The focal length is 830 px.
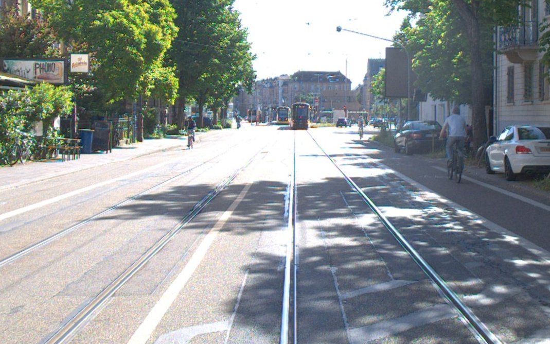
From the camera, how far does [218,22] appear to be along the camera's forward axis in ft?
227

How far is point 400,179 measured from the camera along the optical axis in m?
20.8

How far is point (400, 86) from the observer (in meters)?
52.8

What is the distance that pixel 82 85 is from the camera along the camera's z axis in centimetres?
3739

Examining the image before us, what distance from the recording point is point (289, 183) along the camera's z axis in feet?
64.5

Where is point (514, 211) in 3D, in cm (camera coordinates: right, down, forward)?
(410, 65, 1411)

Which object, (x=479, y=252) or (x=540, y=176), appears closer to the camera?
(x=479, y=252)

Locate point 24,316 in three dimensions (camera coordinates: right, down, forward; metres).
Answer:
(-1.91, 1.05, 6.56)

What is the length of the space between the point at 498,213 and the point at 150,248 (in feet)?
20.8

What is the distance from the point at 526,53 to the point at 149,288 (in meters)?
30.5

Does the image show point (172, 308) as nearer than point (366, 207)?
Yes

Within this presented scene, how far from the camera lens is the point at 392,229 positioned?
38.3 ft

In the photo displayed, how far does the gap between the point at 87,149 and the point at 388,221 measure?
2615 centimetres

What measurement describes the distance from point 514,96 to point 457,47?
709cm

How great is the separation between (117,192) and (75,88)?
21.1 m

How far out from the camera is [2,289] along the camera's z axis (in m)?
7.68

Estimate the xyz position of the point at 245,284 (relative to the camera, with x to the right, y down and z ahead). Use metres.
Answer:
(-0.26, 0.98, 7.74)

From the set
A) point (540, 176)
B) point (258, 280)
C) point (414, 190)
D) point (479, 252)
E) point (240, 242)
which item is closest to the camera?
point (258, 280)

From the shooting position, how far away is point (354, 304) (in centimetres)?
698

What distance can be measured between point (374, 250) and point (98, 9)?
35.4 meters

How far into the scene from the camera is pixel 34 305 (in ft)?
22.9

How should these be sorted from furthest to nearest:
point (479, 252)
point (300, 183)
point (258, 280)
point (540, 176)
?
point (540, 176), point (300, 183), point (479, 252), point (258, 280)

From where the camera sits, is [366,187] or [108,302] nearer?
[108,302]
